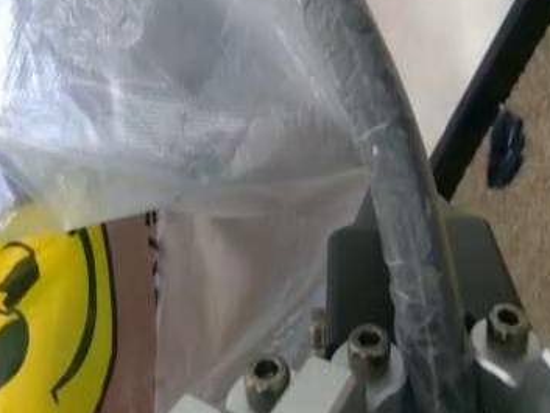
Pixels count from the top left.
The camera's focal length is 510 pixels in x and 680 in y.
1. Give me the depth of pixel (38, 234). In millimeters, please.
175 mm.
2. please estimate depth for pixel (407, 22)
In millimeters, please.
443 mm.
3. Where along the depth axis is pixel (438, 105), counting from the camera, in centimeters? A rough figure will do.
50 cm.
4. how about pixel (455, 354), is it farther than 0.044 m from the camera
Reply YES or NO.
YES.
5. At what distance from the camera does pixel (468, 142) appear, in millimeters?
524 mm.
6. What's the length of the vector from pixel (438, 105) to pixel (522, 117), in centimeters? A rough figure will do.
9 cm.
